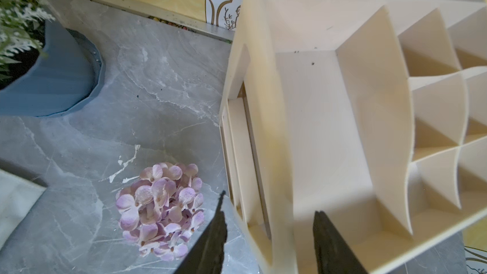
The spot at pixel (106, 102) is zero centimetres above the table.
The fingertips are twenty-six centimetres off the table.
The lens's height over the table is thirty-six centimetres.
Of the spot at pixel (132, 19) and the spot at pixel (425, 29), the spot at pixel (132, 19) is lower.
